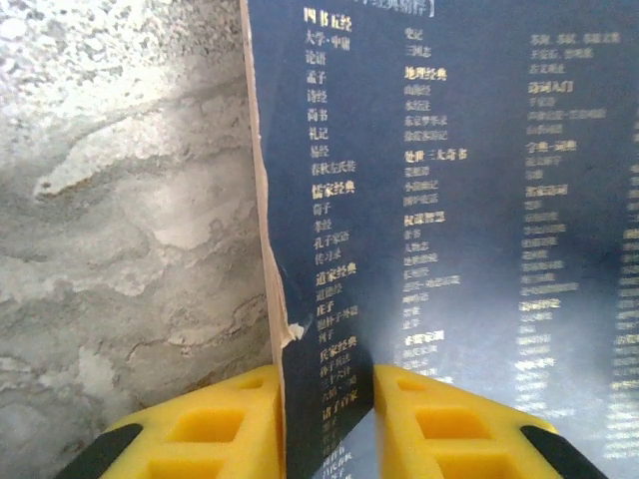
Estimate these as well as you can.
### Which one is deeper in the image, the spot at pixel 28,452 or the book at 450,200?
book at 450,200

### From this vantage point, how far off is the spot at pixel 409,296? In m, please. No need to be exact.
0.09

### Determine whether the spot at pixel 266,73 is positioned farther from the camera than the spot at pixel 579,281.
No.

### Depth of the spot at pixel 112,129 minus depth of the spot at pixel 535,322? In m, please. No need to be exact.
-0.04

